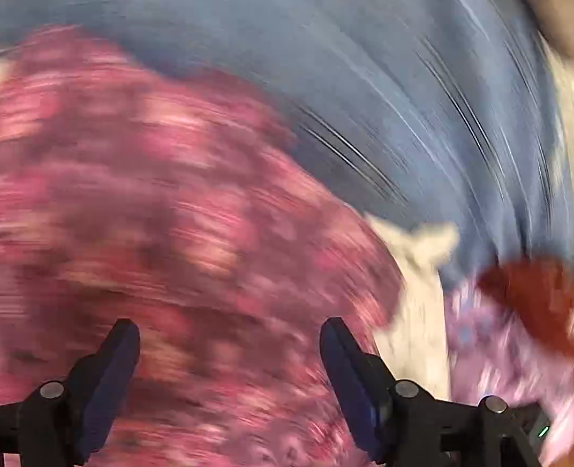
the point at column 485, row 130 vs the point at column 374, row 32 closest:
the point at column 374, row 32
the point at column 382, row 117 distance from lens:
369 mm
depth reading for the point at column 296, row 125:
357 mm
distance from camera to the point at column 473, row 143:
406 mm
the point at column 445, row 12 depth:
274 mm
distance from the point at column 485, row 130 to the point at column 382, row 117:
167 mm
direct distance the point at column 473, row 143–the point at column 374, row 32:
219 mm
